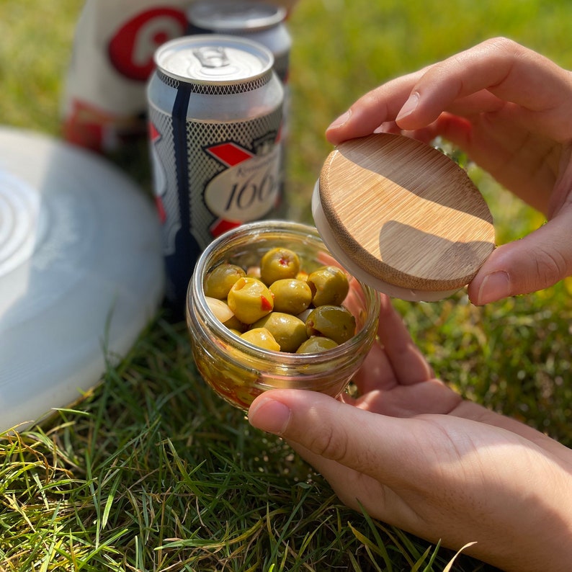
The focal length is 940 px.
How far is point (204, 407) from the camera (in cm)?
43.9
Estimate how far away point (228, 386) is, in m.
0.384
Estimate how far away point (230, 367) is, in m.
0.374
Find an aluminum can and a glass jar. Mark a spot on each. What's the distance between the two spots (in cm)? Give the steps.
Aluminum can: at (212, 145), depth ≈ 41.2 cm
Glass jar: at (256, 362), depth ≈ 36.3 cm
Gap across the image ≈ 9.3 cm
Depth gap = 41.2 - 36.3 = 4.9 cm
Distance = sqrt(gap across the image^2 + depth gap^2) = sqrt(9.3^2 + 4.9^2) = 10.5 cm
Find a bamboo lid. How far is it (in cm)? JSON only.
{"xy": [403, 217], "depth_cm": 36.9}
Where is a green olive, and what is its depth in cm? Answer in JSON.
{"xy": [284, 330], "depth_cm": 37.9}
